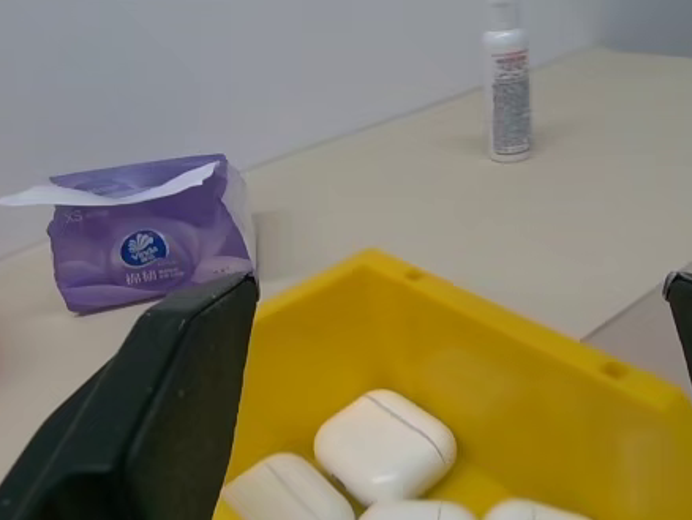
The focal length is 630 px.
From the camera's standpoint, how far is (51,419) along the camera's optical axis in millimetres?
67

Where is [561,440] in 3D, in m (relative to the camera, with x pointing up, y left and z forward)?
(-0.057, -0.068, 0.191)

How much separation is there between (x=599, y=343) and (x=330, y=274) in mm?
147

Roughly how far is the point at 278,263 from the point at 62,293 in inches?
5.71

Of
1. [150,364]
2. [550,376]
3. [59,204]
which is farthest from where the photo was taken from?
[59,204]

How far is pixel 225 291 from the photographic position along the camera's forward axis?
0.294 feet

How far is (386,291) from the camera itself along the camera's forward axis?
0.246m

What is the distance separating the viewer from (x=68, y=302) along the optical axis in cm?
43.4

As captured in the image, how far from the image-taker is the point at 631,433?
16.5 centimetres

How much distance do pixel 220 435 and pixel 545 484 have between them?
0.516 ft

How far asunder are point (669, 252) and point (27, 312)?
0.454 meters

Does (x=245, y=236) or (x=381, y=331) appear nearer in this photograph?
(x=381, y=331)

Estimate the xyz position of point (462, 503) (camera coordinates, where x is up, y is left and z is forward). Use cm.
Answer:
(-9.0, -4.3, 22.5)

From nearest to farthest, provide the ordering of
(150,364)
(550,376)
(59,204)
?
(150,364) < (550,376) < (59,204)

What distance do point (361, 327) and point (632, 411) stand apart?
0.412 feet

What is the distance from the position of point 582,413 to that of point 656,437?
0.081 feet

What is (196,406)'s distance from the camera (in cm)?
7.5

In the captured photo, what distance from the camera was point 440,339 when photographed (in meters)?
0.227

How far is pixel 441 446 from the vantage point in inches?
9.08

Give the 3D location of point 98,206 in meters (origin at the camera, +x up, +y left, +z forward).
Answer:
(0.034, 0.154, 0.405)

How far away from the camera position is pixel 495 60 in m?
0.506

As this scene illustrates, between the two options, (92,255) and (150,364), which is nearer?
(150,364)
